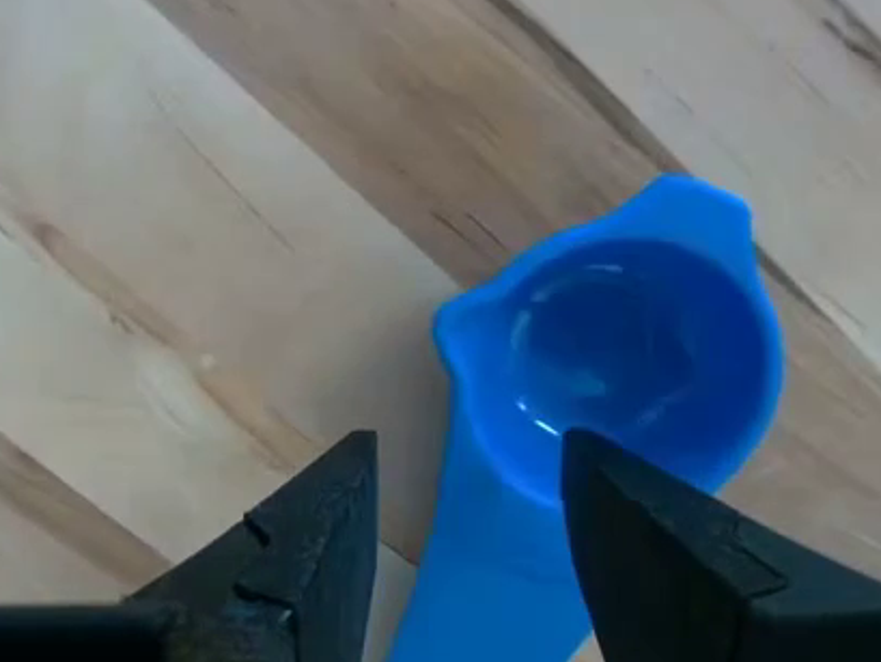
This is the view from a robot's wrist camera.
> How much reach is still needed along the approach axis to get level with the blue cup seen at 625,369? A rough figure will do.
1 inch.
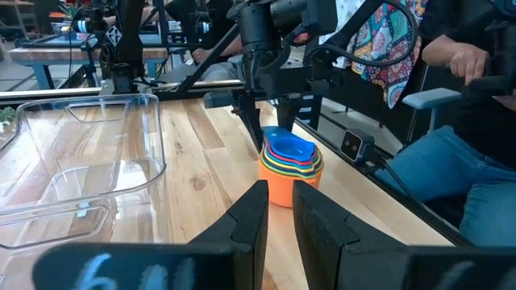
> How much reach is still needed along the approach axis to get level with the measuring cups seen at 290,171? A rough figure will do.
7 inches.
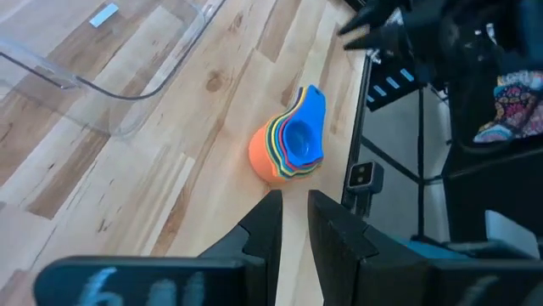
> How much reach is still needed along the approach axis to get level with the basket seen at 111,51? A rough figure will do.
9 inches.
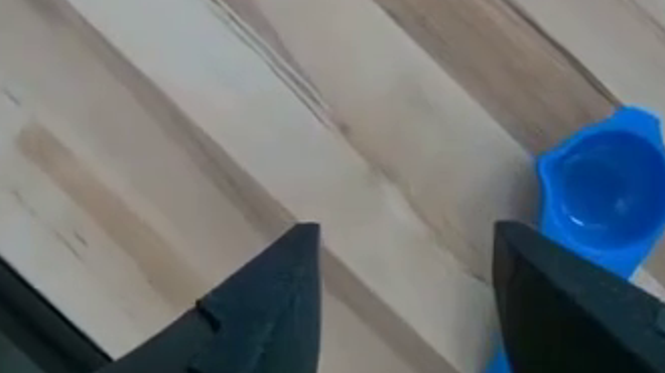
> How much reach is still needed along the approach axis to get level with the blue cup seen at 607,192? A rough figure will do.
6 inches.
